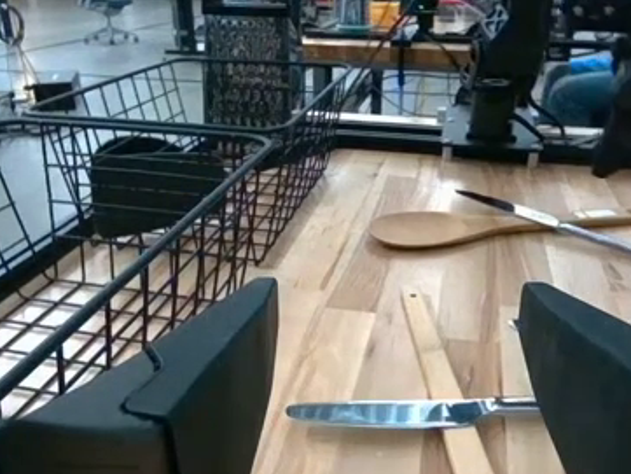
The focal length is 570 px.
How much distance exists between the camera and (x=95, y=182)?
49.8cm

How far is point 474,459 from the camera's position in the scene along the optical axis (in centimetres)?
28.5

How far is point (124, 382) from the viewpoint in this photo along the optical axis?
69 mm

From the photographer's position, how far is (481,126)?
71.6 cm

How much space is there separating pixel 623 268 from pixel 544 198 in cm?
15.9

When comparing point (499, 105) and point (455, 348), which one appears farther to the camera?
point (499, 105)

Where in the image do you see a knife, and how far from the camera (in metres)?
(401,411), 0.314 metres

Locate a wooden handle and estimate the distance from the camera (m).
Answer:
[472,466], 0.282 m

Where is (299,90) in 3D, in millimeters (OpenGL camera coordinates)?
(-18, 179, -686)

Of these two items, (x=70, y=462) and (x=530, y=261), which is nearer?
(x=70, y=462)

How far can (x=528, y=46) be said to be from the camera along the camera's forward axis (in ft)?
2.076

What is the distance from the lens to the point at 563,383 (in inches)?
3.44

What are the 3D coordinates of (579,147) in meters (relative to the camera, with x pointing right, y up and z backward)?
(0.339, 0.114, -0.700)

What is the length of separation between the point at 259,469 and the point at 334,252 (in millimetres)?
238

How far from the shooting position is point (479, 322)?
40.2cm

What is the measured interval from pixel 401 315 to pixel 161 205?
247 mm

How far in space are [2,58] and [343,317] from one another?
4.451m

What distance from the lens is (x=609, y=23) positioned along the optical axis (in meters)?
0.359

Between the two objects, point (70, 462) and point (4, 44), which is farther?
point (4, 44)
